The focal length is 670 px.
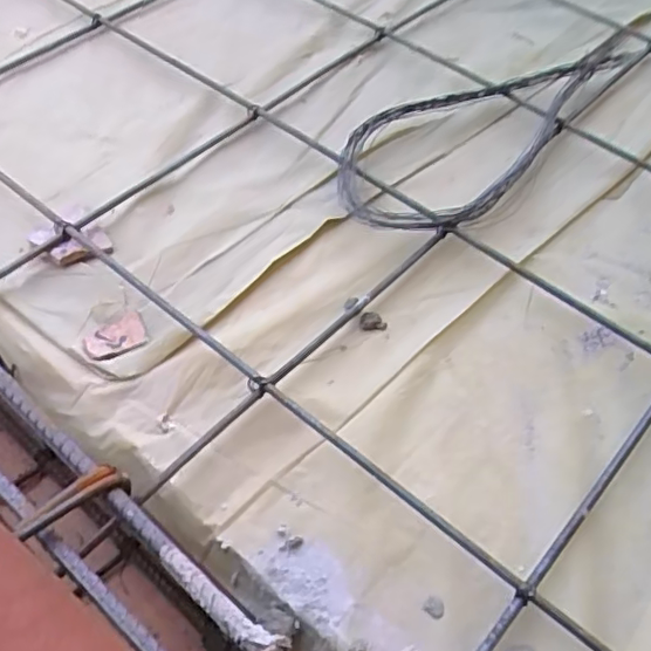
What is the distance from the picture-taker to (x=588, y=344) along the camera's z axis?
52.9 centimetres

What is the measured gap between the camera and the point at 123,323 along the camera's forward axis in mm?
538

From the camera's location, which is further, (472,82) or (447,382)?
(472,82)

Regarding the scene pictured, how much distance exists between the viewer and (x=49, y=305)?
0.552m

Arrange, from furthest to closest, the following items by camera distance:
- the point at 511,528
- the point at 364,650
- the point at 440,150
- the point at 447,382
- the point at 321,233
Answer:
the point at 440,150, the point at 321,233, the point at 447,382, the point at 511,528, the point at 364,650

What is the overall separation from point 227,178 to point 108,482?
326 mm

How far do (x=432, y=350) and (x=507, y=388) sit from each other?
0.063 meters

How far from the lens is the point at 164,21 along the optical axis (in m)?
0.806

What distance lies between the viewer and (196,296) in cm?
55.5

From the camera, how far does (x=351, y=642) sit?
16.11 inches

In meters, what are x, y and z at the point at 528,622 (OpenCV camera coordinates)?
(0.124, 0.181, 0.411)

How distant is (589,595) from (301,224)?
1.194ft

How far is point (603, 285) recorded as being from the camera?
0.562 meters

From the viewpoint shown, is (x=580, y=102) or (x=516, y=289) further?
(x=580, y=102)

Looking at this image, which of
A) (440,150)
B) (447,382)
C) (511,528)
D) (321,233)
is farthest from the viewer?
(440,150)

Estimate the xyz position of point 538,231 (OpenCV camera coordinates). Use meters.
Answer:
(0.188, -0.083, 0.596)

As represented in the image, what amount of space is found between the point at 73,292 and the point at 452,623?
15.19 inches

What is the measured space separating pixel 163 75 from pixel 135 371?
357mm

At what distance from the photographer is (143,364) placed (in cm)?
51.4

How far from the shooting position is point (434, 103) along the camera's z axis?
2.159ft

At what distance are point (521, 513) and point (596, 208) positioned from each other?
30.3 cm

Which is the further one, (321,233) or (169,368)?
(321,233)

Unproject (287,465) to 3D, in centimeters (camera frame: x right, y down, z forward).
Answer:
(-2.7, 9.8, 47.3)
